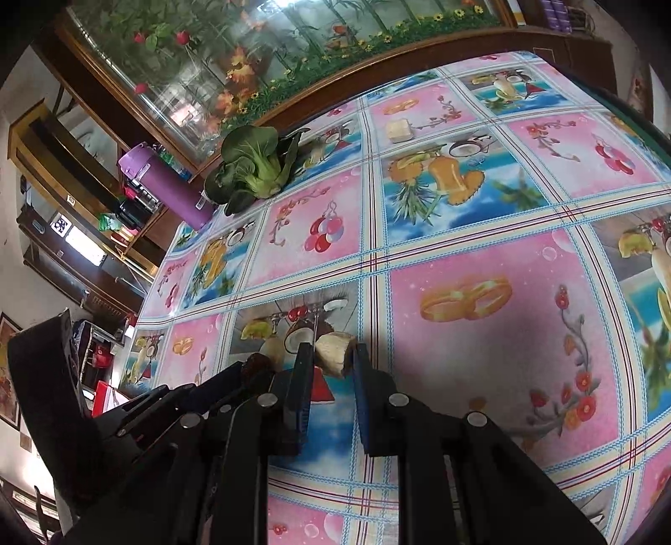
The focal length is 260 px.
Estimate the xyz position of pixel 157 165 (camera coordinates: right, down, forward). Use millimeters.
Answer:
(-317, -213, 352)

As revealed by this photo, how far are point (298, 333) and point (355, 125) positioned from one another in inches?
11.90

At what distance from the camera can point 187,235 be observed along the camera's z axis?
47.3 cm

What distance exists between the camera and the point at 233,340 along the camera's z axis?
21.6 centimetres

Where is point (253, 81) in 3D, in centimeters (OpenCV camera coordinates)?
(-36.4, -93.8, 88.6)

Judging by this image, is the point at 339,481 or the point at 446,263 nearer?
the point at 339,481

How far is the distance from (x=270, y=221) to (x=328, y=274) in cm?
14.0

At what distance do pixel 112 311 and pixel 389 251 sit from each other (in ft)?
13.720

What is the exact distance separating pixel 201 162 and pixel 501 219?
1516 millimetres

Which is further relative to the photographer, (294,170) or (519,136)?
(294,170)

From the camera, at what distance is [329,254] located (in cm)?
20.7

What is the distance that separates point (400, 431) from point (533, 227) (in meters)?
0.144

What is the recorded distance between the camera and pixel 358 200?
227 millimetres

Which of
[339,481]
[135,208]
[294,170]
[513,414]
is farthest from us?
[135,208]

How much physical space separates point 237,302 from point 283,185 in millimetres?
175

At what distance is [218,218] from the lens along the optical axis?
41.7 cm

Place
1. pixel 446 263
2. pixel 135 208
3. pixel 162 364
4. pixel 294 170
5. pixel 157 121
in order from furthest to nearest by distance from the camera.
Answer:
pixel 135 208 → pixel 157 121 → pixel 294 170 → pixel 162 364 → pixel 446 263

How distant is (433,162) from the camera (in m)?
0.204

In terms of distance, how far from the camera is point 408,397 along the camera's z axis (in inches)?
3.12

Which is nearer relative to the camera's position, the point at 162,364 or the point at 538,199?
the point at 538,199

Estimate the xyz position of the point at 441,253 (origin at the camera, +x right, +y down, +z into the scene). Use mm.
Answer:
(69, -19, 153)

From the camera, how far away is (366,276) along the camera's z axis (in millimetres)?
175

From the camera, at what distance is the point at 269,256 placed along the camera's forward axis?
0.255 m
